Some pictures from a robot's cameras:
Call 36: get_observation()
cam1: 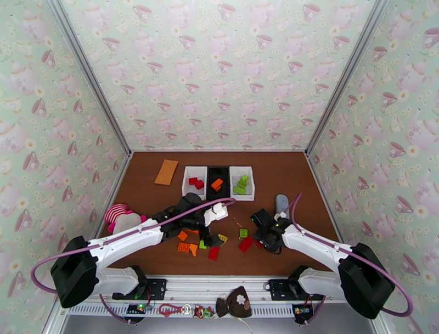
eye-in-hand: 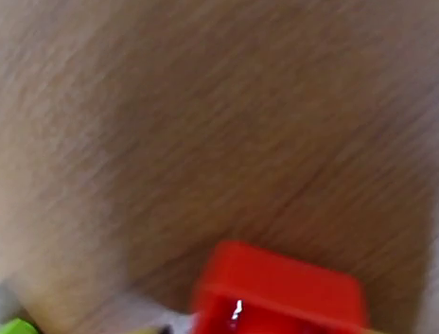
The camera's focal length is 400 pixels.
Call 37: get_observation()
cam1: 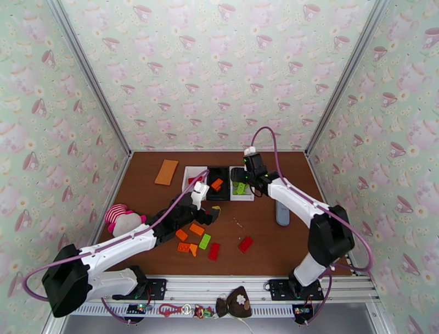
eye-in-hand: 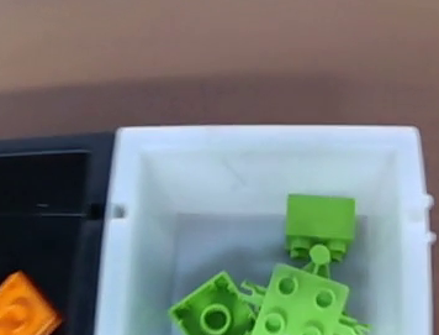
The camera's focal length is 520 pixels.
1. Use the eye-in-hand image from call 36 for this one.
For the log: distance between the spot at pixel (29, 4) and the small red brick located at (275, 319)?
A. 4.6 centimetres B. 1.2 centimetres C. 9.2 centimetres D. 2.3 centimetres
C
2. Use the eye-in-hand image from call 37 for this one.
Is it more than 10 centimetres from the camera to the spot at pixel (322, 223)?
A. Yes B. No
A
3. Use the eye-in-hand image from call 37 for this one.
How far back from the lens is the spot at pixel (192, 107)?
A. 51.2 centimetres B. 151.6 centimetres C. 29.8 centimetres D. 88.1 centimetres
C
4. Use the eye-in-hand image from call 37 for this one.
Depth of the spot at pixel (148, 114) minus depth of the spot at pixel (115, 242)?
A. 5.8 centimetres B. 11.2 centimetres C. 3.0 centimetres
B
